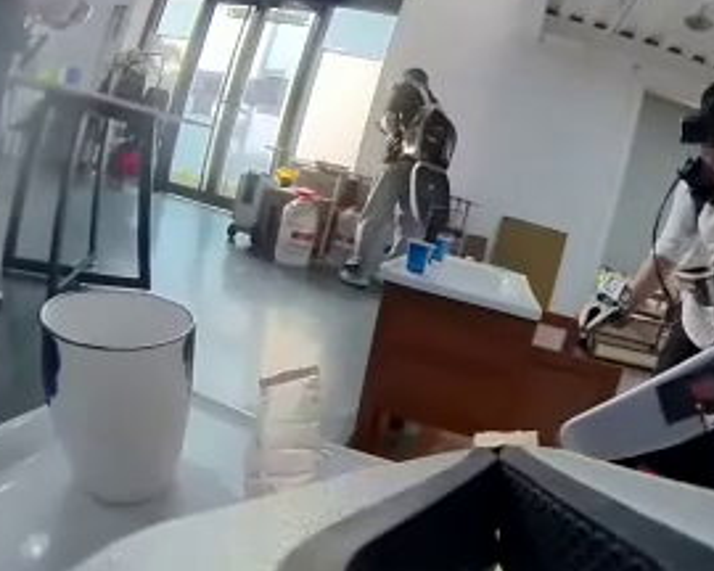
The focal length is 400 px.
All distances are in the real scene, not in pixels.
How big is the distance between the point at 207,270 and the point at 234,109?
107.34 inches

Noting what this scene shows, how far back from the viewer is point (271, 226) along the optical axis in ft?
10.68

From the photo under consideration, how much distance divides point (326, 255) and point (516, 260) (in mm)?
1627

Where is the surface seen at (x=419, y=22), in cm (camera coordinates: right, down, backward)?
(42.7, -239.2, -321.1)

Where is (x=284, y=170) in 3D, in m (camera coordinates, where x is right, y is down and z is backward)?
(-0.727, -1.087, -3.911)

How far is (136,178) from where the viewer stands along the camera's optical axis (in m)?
4.47

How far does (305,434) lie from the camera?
0.874 feet

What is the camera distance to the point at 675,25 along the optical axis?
81.45 inches

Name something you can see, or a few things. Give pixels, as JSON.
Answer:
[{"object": "cup", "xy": [120, 389]}]

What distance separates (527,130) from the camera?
306.9 centimetres

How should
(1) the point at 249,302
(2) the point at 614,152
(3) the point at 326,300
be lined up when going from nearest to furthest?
(1) the point at 249,302 < (3) the point at 326,300 < (2) the point at 614,152

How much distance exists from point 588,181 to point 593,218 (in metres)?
0.34

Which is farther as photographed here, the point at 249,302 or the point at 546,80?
the point at 546,80

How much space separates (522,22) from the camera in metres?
2.74

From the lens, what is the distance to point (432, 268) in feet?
3.86

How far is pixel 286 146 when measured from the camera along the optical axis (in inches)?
165.58

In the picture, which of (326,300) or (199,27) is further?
(199,27)

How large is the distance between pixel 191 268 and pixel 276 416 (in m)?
2.28
